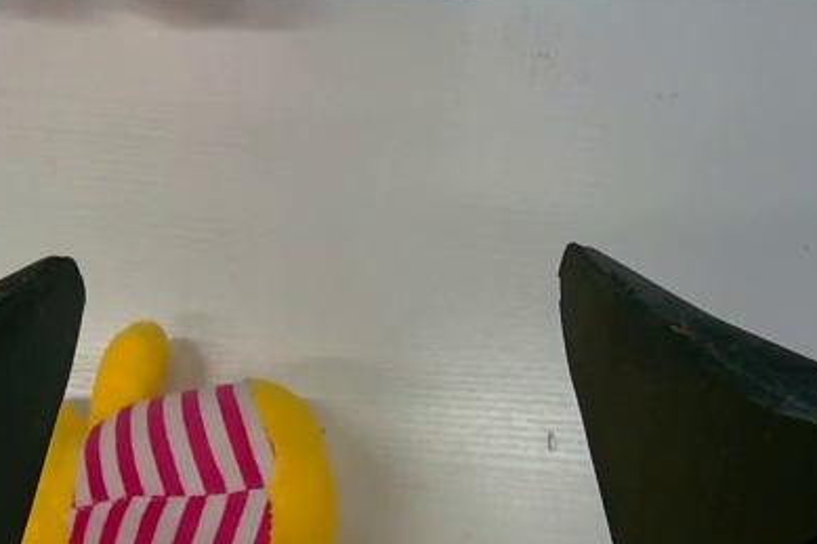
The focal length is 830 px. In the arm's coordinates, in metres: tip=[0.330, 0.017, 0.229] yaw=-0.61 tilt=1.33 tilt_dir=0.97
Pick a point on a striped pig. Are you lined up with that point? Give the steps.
Striped pig: at (181, 526)
Spot straight below the gripper: (374, 435)
Error right in the picture ≈ -0.055 m
Error up in the picture ≈ -0.036 m
Picture right, in the arm's axes = (cos(yaw), sin(yaw)) = (cos(-0.61), sin(-0.61)) = (0.820, -0.573)
Picture up, in the arm's axes = (-sin(yaw), cos(yaw)) = (0.573, 0.820)
Move = error right · picture right + error up · picture up = -0.055 · (0.820, -0.573) + (-0.036) · (0.573, 0.820) = (-0.066, 0.002) m
New position = tip + move = (0.330, 0.017) + (-0.066, 0.002) = (0.264, 0.019) m
Distance to move = √((-0.066)² + 0.002²) = 0.066 m
Lined up (within 0.02 m)? 0.066 ≥ 0.02, so no
